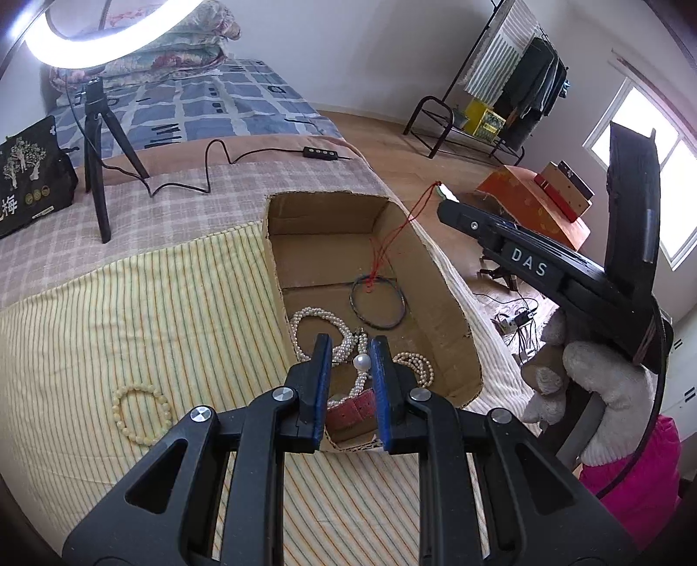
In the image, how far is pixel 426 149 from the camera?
1.70 metres

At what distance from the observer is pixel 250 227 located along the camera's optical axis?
315 millimetres

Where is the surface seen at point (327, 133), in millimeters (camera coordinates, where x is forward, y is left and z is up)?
(602, 55, 352)

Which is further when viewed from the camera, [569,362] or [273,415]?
[569,362]

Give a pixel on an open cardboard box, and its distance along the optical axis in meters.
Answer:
(448, 304), 0.278 meters

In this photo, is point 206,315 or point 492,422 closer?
point 492,422

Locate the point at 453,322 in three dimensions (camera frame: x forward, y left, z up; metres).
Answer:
(0.273, -0.113, -0.051)

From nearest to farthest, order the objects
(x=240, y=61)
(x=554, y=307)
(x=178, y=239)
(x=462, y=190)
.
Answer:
1. (x=178, y=239)
2. (x=240, y=61)
3. (x=554, y=307)
4. (x=462, y=190)

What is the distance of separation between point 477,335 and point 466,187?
4.900ft

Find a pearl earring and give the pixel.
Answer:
(361, 361)

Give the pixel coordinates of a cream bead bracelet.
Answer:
(139, 413)

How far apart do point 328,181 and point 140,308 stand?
0.34m

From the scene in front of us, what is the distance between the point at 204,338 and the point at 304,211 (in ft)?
0.59

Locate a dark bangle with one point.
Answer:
(377,300)

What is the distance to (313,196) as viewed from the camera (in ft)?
0.98

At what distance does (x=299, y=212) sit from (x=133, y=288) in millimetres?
208

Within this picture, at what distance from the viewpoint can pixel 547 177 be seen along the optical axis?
4.352 feet

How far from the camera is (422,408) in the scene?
70 mm

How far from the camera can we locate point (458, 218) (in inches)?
6.64

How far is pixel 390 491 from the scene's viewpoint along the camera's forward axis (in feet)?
0.62

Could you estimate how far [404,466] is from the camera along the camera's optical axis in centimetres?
20.7
